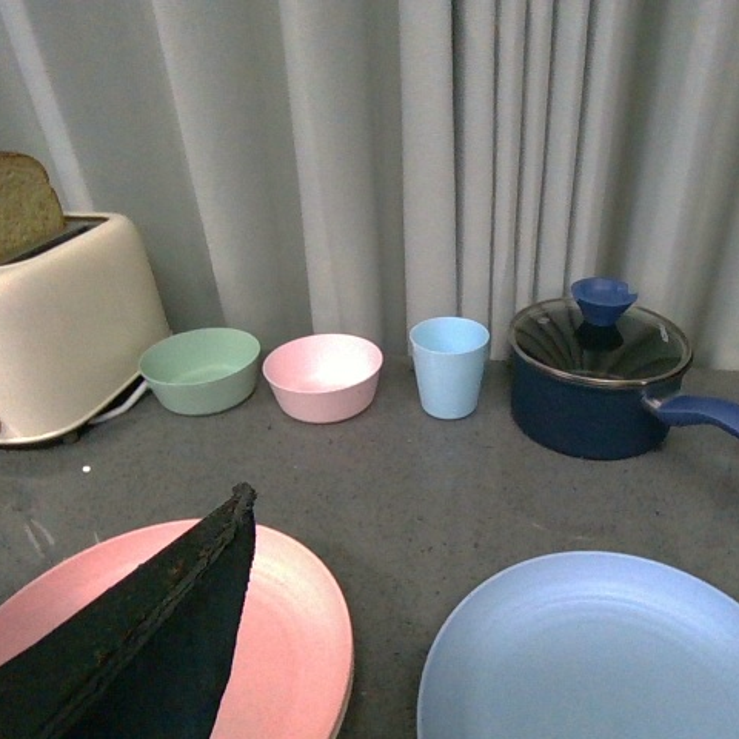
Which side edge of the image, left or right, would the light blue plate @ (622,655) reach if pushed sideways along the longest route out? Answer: Left.
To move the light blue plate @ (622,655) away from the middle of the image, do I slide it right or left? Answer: Right.
